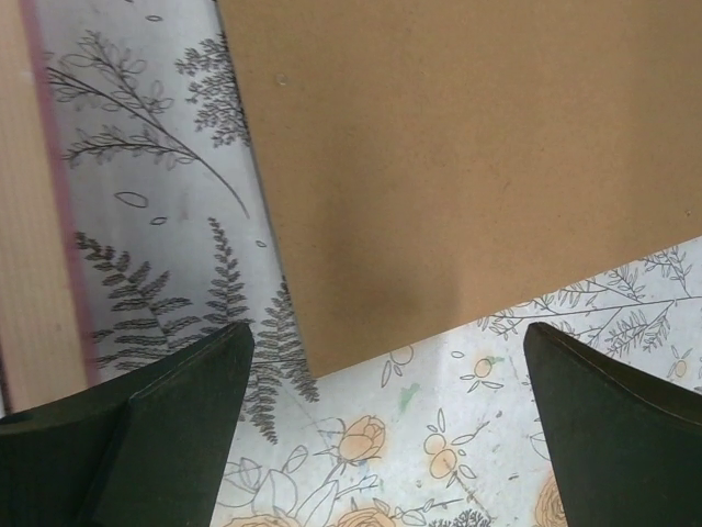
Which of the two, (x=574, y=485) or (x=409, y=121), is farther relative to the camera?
(x=409, y=121)

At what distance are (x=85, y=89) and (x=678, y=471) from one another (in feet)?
0.540

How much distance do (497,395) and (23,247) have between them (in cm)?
17.1

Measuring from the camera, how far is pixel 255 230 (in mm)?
158

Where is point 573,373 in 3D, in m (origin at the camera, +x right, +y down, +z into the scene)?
(0.052, 0.026, 0.105)

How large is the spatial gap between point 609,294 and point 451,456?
0.108 meters

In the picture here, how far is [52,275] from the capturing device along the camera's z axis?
0.401ft

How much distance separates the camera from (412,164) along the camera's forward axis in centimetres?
17.5

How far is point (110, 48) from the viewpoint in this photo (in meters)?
0.141

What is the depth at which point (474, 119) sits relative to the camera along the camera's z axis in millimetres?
183

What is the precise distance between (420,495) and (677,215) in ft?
0.620

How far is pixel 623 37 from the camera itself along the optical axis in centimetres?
20.9

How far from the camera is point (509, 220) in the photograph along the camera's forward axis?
0.191 m

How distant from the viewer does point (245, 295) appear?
0.158m

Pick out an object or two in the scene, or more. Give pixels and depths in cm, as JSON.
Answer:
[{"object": "board", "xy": [500, 165], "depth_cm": 18.9}]

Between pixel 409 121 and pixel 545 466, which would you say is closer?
pixel 409 121

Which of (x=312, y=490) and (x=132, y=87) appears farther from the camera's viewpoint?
(x=312, y=490)

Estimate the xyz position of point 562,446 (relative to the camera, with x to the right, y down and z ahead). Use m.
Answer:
(0.053, 0.046, 0.112)
